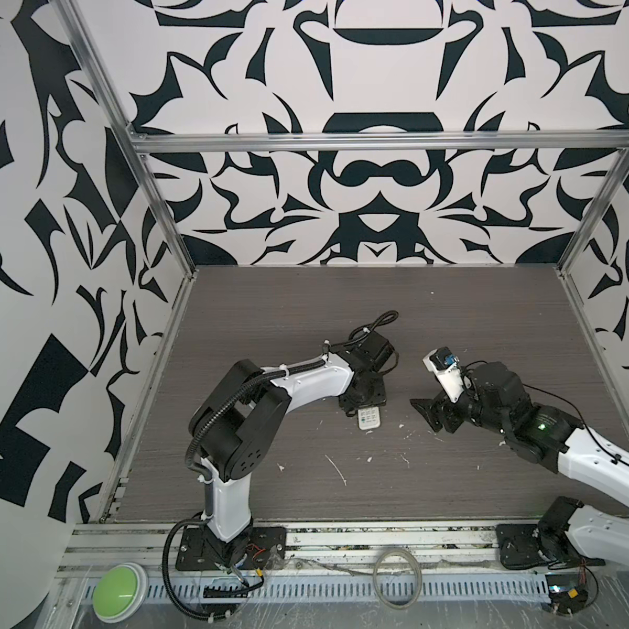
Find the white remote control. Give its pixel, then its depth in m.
(369, 420), 0.897 m
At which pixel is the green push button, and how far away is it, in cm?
(120, 590), 71.5 cm
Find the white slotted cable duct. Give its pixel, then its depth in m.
(275, 591), 0.713 m
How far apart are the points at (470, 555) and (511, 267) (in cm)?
83.6
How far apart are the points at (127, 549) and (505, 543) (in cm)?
72.0
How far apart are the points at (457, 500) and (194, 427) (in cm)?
56.3
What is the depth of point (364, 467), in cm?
85.7
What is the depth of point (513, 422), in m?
0.59
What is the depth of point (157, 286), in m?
1.11
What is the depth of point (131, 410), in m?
0.98
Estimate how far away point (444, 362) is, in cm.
67.4
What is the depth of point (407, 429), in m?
0.91
